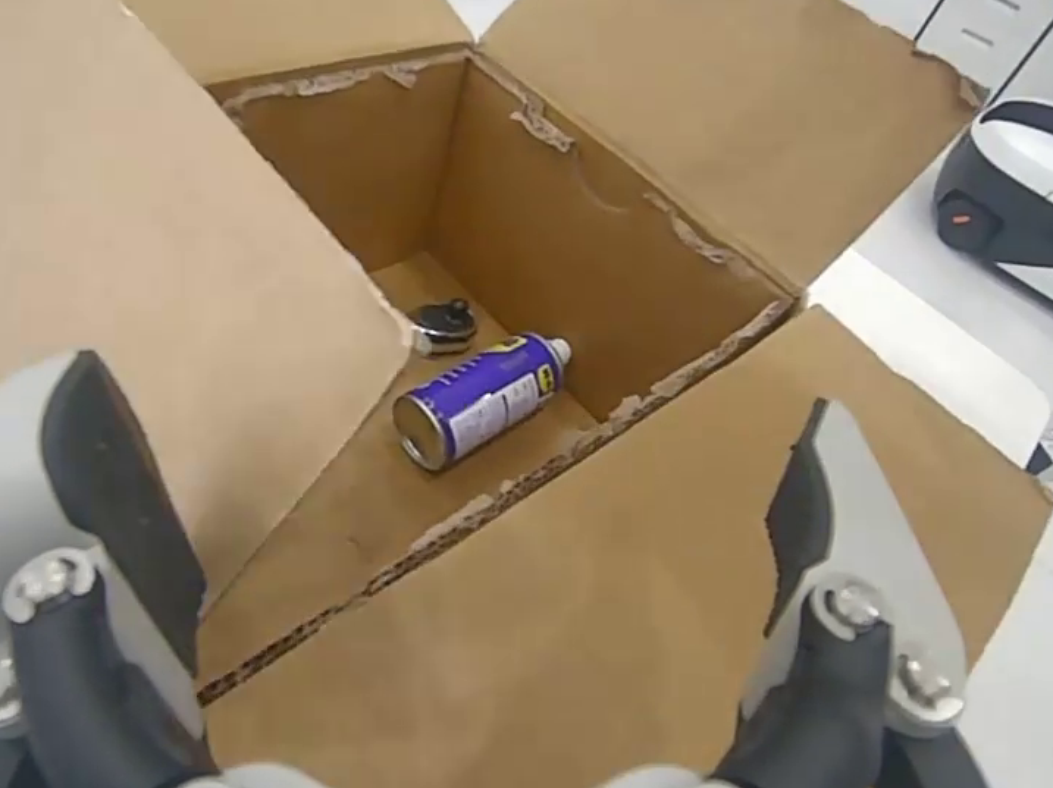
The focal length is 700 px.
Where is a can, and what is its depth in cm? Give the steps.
Pixel: (483, 398)
Edge pixels: (464, 361), (507, 431)
Size in pixels = sqrt((507 - 464)**2 + (431 - 361)**2) = 82 px
Actual size ~ 4.5 cm
Depth = focal length * actual size / size in pixels = 700 * 4.5 / 82 = 38.4 cm
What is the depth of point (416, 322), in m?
0.43
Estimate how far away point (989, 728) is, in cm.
108.5
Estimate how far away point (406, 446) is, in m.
0.39
